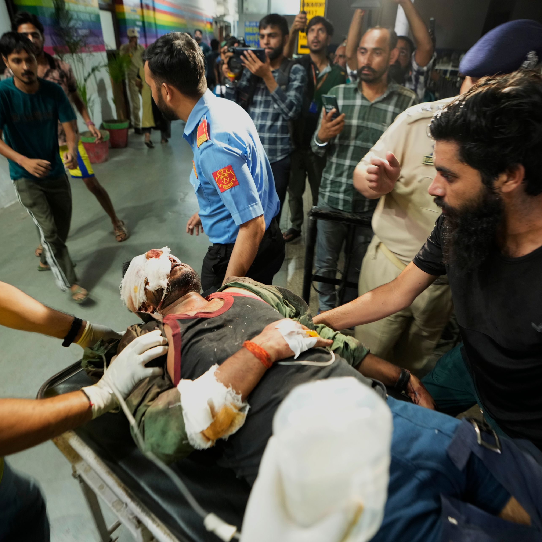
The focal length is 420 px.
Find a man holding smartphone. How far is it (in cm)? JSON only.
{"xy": [350, 146], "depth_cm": 212.0}
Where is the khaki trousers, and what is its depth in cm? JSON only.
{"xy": [407, 323], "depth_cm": 168.4}
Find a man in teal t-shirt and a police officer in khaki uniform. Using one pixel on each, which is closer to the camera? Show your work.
Man in teal t-shirt: at (38, 154), depth ≈ 227.4 cm
Police officer in khaki uniform: at (417, 207), depth ≈ 150.8 cm
Depths: 150.8 < 227.4
Answer: police officer in khaki uniform
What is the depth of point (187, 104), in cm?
153.7
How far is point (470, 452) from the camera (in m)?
0.967
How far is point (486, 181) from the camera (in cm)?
103.5
